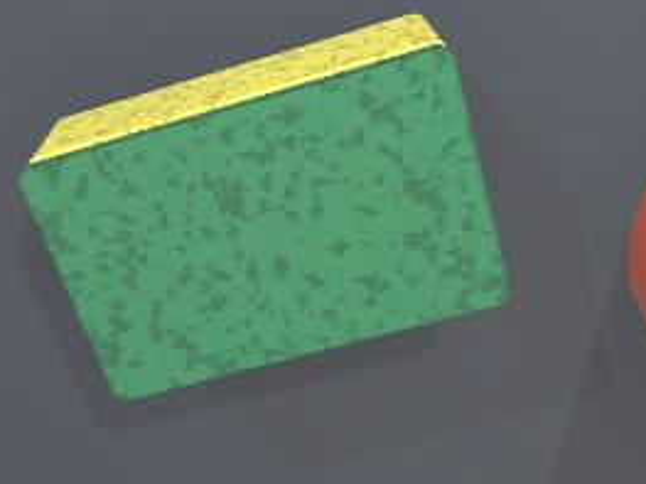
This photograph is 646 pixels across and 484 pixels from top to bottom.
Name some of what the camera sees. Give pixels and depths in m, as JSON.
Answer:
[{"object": "sponge", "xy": [271, 210], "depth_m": 0.170}]

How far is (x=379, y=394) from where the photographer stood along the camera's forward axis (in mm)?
234

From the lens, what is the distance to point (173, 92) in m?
0.185

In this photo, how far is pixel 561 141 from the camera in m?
0.204

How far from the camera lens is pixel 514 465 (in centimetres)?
24.7

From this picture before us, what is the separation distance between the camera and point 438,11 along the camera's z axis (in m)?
0.188

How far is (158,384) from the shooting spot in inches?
7.37

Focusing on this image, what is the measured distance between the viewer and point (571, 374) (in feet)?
0.768
